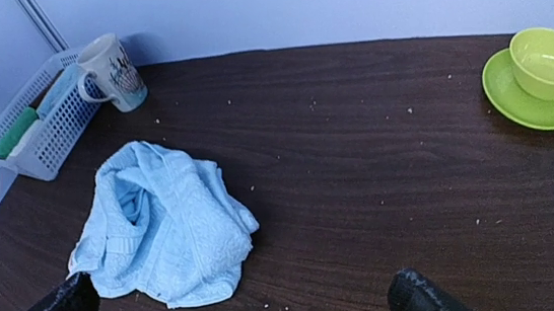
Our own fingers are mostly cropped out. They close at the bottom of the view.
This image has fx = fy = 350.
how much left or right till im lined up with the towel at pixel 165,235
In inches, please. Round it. Left by 4 in
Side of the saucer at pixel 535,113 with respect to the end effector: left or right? Right
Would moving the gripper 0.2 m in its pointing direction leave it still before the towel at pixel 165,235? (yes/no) Yes
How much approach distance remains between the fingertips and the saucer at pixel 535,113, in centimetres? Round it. 22 cm
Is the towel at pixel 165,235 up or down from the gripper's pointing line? Down
